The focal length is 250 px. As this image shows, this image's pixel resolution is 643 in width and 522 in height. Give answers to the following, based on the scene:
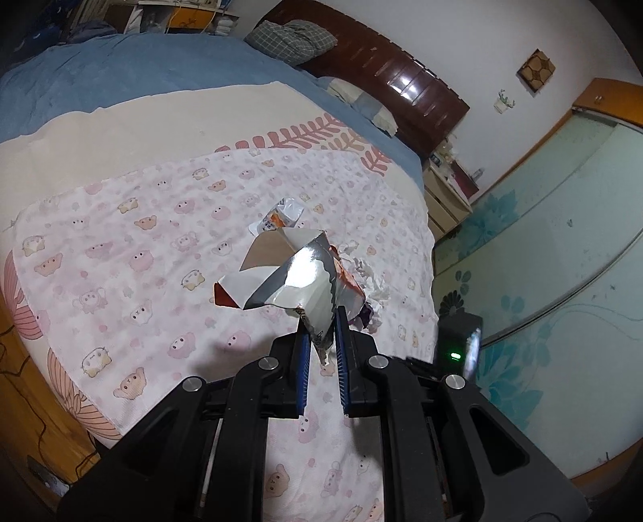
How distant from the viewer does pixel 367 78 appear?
1.459 metres

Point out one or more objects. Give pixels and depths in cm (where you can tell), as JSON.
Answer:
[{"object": "checked pillow", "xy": [293, 41]}, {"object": "crumpled foil snack bag", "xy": [293, 274]}, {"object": "dark wooden headboard", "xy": [402, 88], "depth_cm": 145.6}]

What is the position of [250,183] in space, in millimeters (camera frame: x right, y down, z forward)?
(-129, -135, 421)

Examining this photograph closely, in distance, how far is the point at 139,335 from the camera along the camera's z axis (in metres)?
0.172

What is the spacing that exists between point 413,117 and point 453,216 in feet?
2.665

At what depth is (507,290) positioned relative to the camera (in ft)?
3.255

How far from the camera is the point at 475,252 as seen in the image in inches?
56.53

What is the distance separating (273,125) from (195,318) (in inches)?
23.83

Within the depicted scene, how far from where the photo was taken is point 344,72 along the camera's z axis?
1462 mm

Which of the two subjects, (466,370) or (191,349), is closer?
(466,370)

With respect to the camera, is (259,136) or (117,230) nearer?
(117,230)

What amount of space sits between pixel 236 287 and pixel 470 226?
2019mm

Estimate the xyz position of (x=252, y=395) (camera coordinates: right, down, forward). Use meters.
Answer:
(-0.020, 0.039, 0.061)

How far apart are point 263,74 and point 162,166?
949 millimetres

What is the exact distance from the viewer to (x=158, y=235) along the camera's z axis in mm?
256

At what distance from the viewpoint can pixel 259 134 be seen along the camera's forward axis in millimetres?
558

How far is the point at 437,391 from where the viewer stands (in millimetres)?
65

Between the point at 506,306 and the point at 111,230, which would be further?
the point at 506,306
